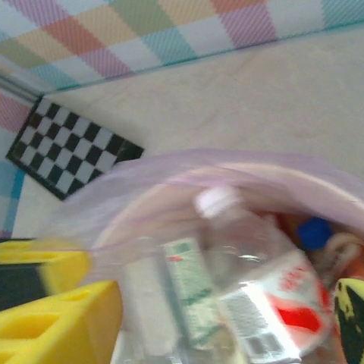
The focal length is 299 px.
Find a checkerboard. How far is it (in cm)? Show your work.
Location: (67, 152)
Edge pixels: (53, 193), (92, 121)
Apparent size = sqrt((92 - 53)^2 + (193 - 121)^2) = 82 px
True size ≈ 17.8 cm
Depth = focal length * true size / apparent size = 299 * 17.8 / 82 = 64.9 cm
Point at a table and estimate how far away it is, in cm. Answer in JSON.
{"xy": [324, 99], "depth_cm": 49.7}
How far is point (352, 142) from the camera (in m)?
0.46
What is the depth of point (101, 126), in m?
0.63
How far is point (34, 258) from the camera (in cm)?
20.0
